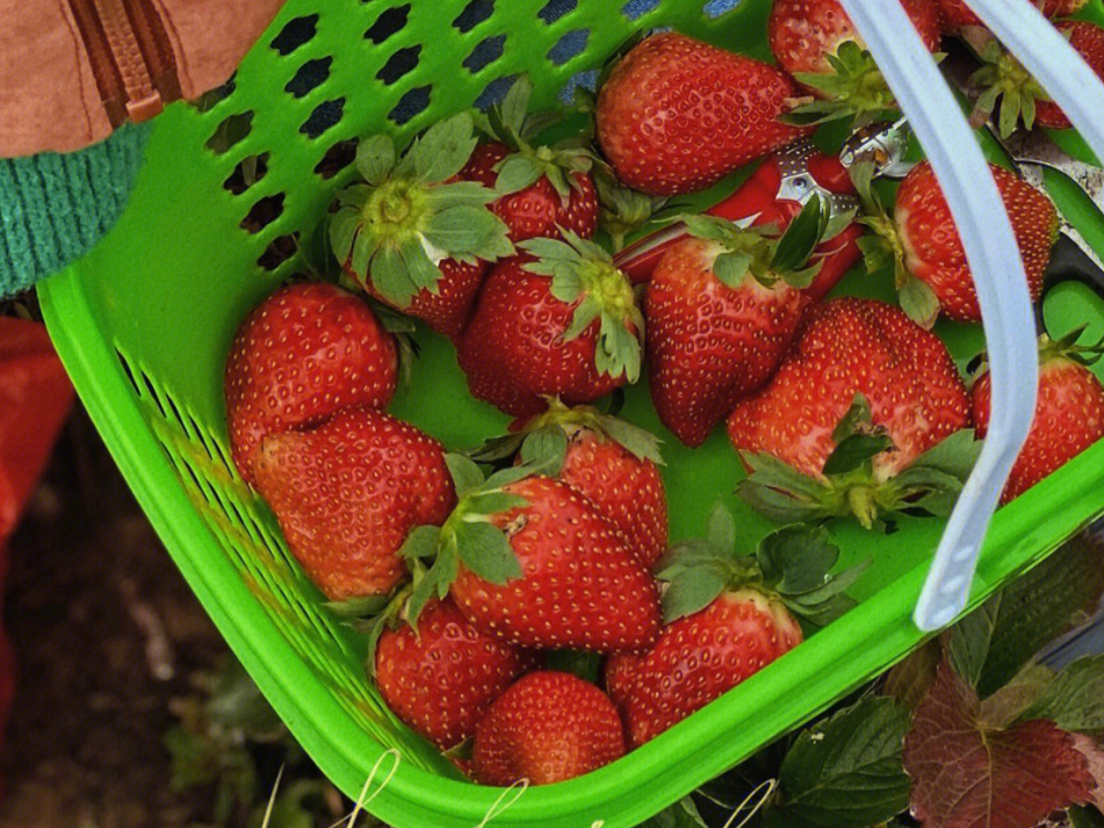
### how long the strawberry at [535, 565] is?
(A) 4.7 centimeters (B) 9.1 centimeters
A

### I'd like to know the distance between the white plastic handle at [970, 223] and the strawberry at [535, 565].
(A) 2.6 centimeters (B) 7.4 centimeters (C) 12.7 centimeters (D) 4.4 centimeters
C

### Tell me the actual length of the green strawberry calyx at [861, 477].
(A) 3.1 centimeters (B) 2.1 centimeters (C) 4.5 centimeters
C

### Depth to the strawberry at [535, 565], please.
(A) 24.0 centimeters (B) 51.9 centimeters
B

